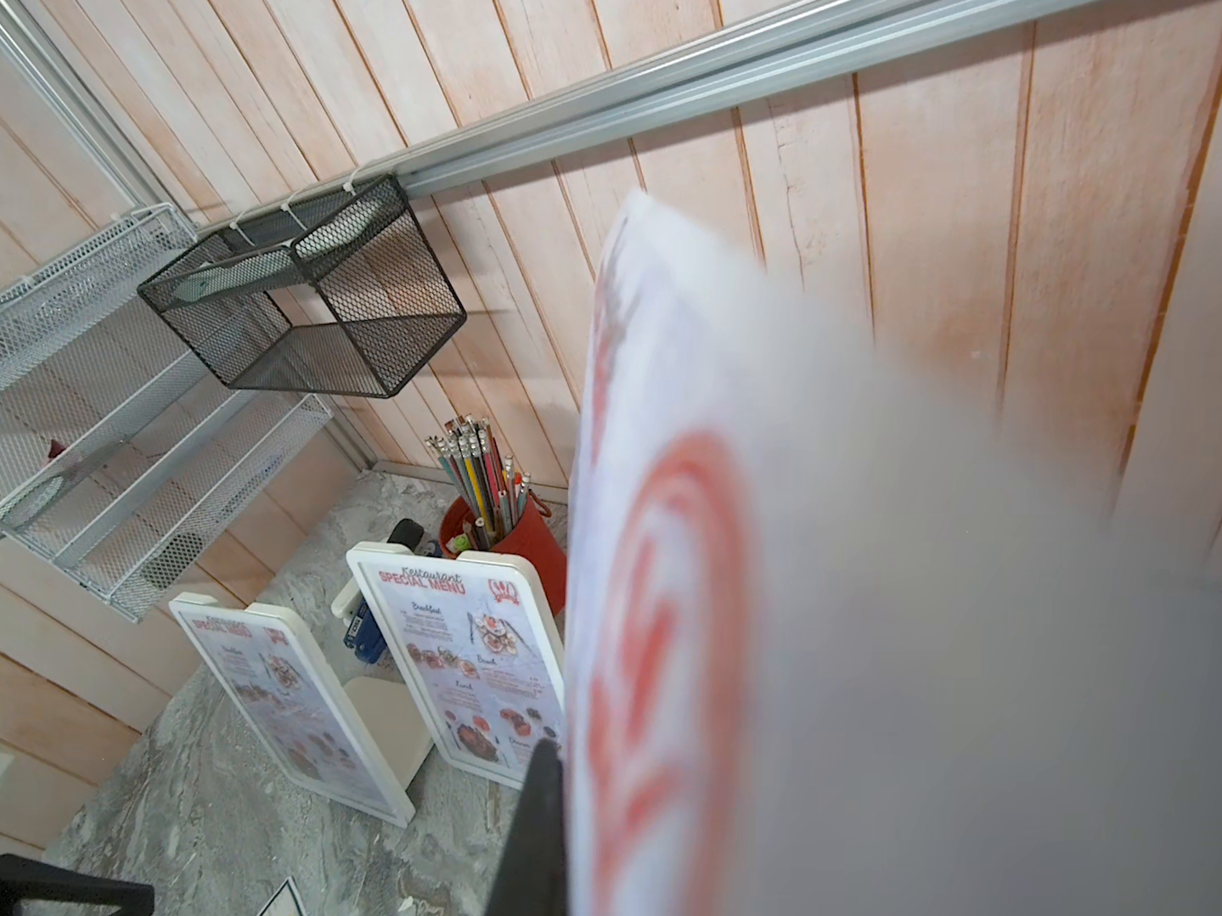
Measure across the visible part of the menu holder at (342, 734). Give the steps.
Actual size ≈ 24.8 cm
Opposite edges: (173, 615), (412, 777)
Size in pixels = √((412 - 173)² + (777 - 615)²) = 289 px
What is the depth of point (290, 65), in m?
0.49
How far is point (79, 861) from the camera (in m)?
0.62
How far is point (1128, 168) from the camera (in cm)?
27.4
